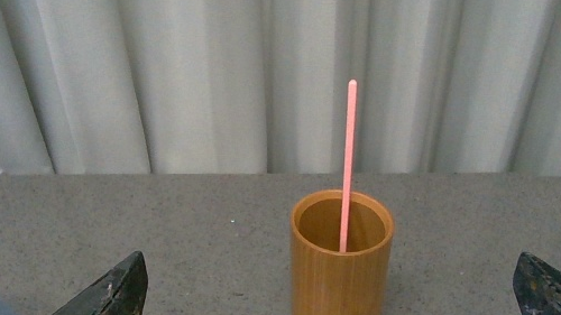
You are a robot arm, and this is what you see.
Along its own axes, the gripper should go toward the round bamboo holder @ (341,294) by 1.3 inches right and 7.4 inches down.
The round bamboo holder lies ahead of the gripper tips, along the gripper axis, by 6.7 inches.
